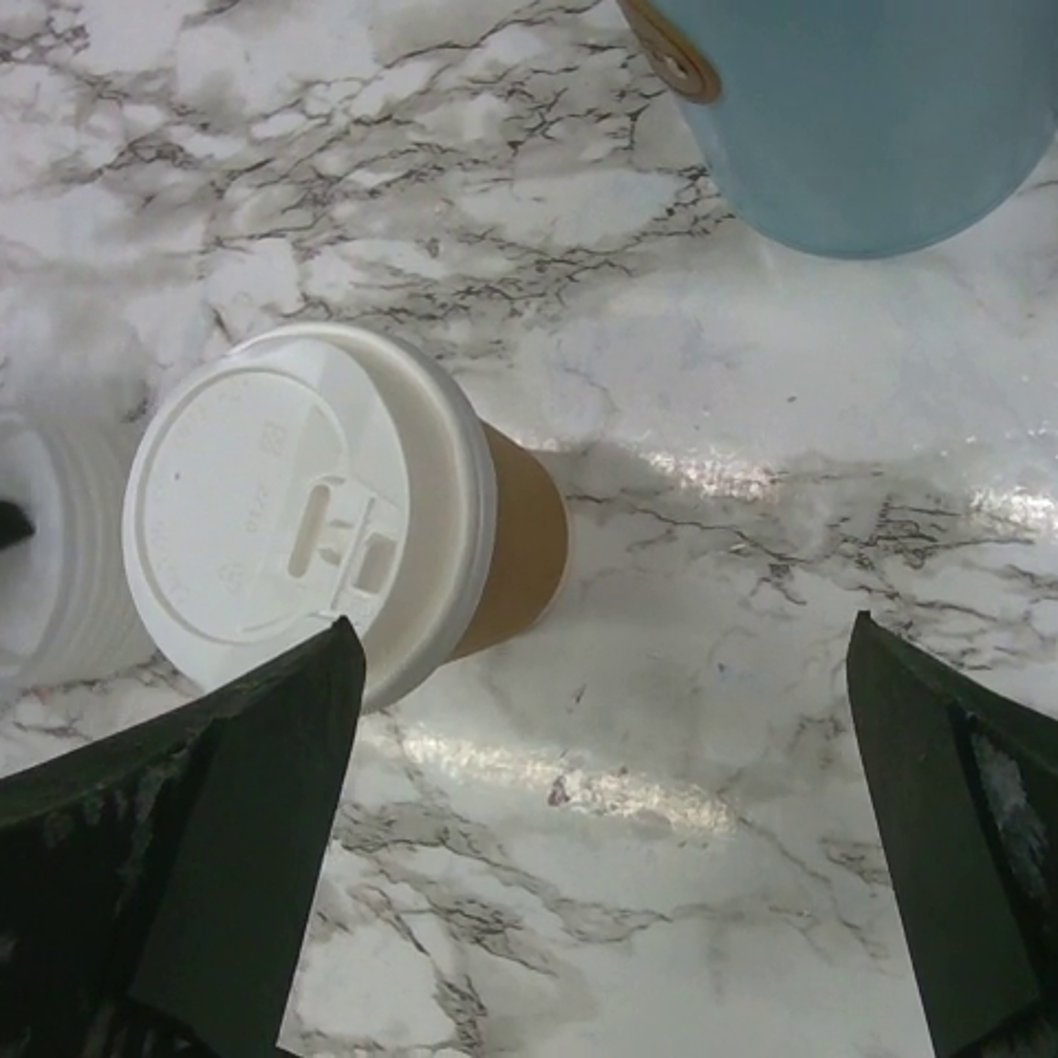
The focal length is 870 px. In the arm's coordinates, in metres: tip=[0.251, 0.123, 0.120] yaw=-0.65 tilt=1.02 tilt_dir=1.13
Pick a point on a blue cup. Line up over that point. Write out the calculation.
Blue cup: at (862, 126)
Going straight down, the gripper lands at: (734, 641)
Offset right in the image ~ 0.045 m
Offset up in the image ~ 0.109 m
Image right, in the arm's axes = (cos(yaw), sin(yaw)) = (cos(-0.65), sin(-0.65)) = (0.796, -0.605)
Image up, in the arm's axes = (-sin(yaw), cos(yaw)) = (0.605, 0.796)
Move = offset right * image right + offset up * image up = 0.045 * (0.796, -0.605) + 0.109 * (0.605, 0.796) = (0.102, 0.060) m
Target = tip + move = (0.251, 0.123) + (0.102, 0.060) = (0.353, 0.183) m
Length of the move = sqrt(0.102**2 + 0.060**2) = 0.118 m
Lined up before the move (within 0.02 m)? 0.118 >= 0.02, so no
